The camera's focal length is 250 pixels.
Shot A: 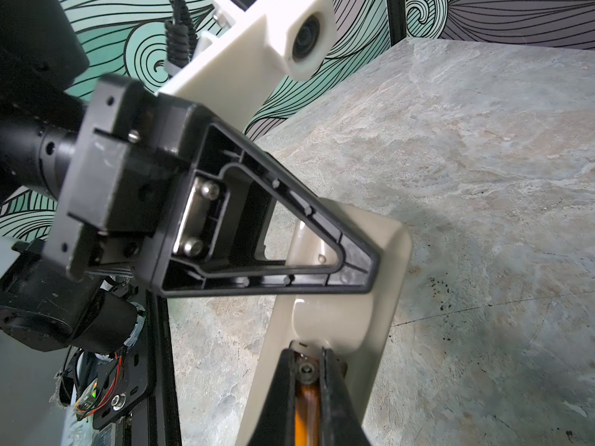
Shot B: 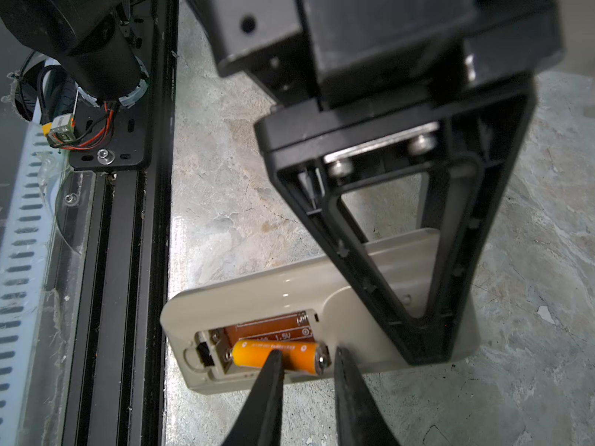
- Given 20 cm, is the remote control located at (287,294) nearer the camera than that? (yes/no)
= yes
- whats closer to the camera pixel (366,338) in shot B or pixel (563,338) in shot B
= pixel (366,338) in shot B
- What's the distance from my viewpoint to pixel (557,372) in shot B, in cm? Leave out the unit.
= 25.3
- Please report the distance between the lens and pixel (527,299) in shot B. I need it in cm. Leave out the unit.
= 27.3
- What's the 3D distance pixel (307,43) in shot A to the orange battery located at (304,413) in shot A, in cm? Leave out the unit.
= 13.7
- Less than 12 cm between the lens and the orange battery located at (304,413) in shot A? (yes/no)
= yes
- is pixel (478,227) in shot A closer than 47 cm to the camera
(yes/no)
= yes
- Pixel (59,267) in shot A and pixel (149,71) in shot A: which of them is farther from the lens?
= pixel (149,71) in shot A
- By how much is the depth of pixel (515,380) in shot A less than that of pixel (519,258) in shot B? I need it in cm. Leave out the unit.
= 10.3
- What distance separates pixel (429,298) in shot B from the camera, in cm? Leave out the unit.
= 8.2
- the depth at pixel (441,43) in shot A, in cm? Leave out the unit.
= 52.8
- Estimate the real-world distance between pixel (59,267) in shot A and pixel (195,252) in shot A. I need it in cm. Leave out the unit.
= 3.9
